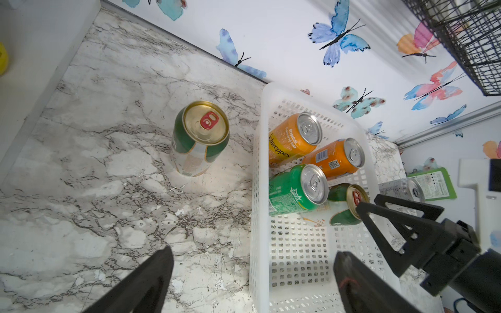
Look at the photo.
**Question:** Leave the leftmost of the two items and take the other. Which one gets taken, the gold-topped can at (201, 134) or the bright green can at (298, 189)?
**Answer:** the bright green can

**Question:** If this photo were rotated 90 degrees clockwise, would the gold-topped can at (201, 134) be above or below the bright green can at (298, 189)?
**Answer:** above

